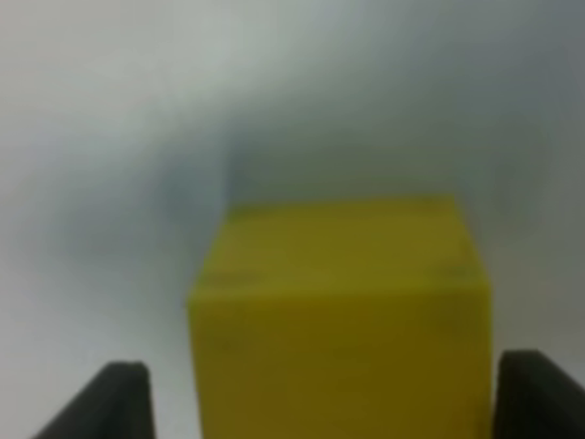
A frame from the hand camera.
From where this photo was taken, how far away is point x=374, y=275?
4.1 inches.
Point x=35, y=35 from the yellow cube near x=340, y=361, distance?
2.9 inches.
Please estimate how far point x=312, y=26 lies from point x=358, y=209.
1.2 inches.
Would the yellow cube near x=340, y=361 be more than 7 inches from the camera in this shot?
Nope.
